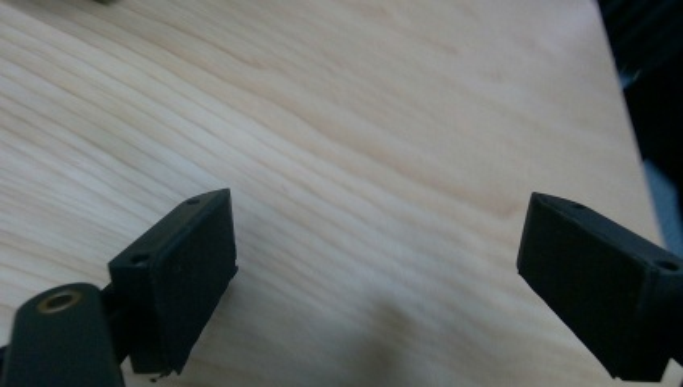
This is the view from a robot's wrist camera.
Please verify whether the lens is less than 0.3 m from the spot at pixel column 419, row 191.
Answer: Yes
Please verify whether the lens is less than 0.4 m from the spot at pixel column 311, row 94.
Answer: Yes
Please verify whether the lens is less than 0.3 m from the spot at pixel column 94, row 79.
Answer: Yes
Please verify whether the lens is less than 0.1 m from the spot at pixel column 654, row 355.
Answer: Yes
